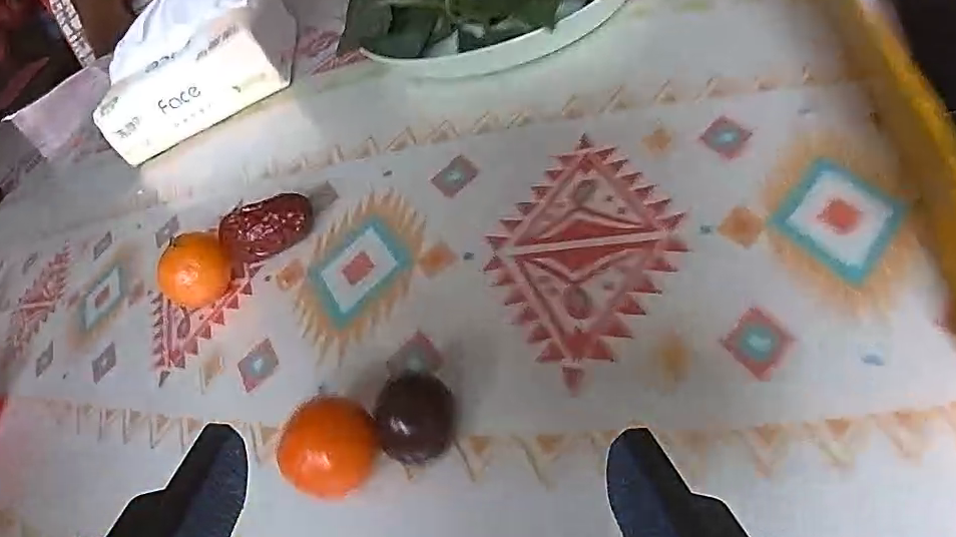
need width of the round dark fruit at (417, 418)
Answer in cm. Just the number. 2.4
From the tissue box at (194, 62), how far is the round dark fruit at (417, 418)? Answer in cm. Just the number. 29.8
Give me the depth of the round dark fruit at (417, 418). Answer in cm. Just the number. 17.3
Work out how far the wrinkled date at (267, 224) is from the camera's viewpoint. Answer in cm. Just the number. 26.7
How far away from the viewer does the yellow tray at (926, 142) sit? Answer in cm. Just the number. 13.3
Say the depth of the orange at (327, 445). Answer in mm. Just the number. 171
